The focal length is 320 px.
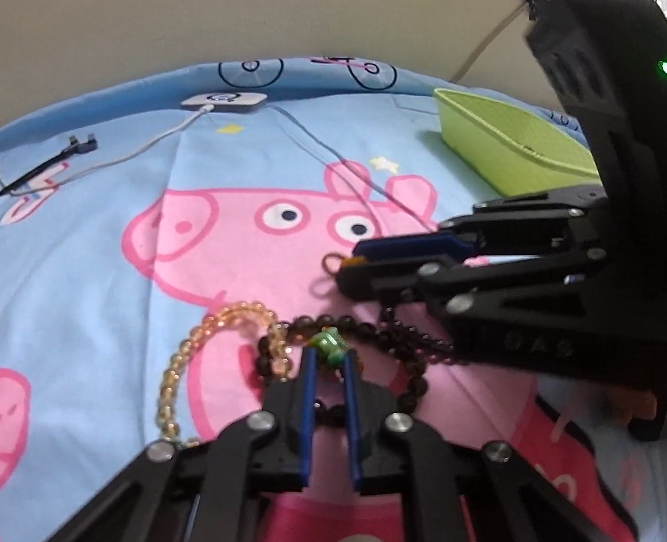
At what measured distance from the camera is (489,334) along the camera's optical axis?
0.079 metres

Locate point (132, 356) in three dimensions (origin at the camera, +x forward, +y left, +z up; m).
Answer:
(0.121, 0.090, -0.037)

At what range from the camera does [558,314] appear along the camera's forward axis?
0.248 feet

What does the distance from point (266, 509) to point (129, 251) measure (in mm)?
154

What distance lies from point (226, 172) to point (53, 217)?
0.478 feet

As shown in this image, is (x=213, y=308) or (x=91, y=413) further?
(x=213, y=308)

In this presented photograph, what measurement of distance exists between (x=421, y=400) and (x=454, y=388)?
0.055ft

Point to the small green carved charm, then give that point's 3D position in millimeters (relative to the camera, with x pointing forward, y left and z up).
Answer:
[329,346], at (121, 2, -29)

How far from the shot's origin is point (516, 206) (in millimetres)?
138

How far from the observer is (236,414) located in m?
0.113

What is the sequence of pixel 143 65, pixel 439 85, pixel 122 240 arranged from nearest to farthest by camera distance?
pixel 122 240 → pixel 143 65 → pixel 439 85

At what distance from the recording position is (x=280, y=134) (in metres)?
0.280

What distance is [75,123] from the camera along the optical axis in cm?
28.2

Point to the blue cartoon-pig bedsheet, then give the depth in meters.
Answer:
(59, 267), 0.146 meters

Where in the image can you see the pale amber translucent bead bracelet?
(192, 346)

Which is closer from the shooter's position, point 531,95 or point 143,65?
point 143,65

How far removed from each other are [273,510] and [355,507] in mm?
30

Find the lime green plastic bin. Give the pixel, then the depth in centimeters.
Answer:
(505, 146), 21.6 centimeters

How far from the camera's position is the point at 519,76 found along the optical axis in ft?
1.440

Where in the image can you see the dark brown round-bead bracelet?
(374, 331)

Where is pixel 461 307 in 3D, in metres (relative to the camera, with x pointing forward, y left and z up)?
(0.087, -0.037, -0.010)

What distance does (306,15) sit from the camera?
0.316 metres
